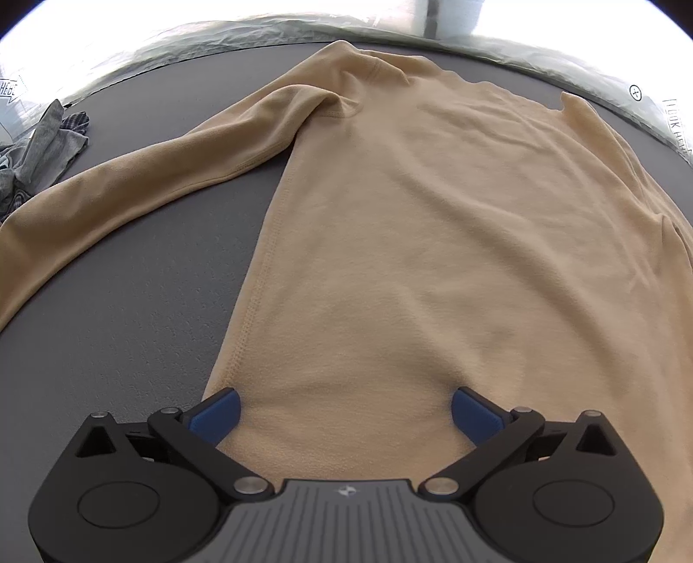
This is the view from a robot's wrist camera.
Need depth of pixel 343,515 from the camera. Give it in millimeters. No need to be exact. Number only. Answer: 52
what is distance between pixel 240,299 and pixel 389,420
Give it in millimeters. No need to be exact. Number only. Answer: 101
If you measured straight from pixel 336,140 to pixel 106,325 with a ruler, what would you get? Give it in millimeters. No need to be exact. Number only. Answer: 211
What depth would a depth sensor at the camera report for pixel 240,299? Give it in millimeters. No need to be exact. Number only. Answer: 171
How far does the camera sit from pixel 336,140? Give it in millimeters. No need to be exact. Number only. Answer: 219
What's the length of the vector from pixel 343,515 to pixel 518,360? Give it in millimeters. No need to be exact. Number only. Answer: 139
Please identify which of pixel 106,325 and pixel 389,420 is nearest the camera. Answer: pixel 389,420
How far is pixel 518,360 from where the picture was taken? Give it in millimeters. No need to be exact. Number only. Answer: 155
